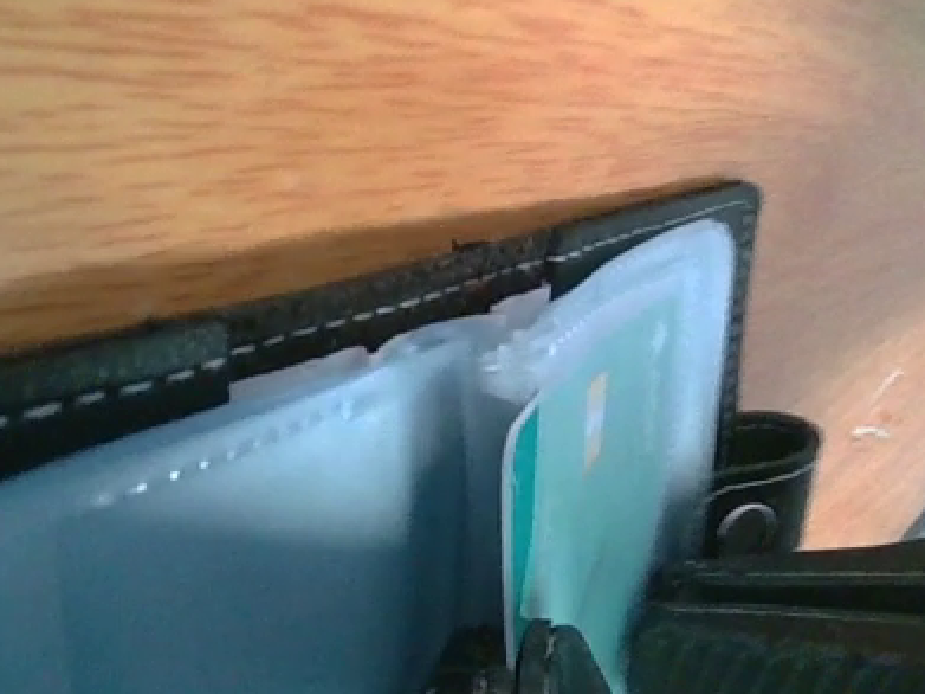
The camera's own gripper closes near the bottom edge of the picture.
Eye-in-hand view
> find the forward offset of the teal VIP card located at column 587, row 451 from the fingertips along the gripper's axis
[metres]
0.019
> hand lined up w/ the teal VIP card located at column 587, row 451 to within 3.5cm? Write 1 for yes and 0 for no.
1
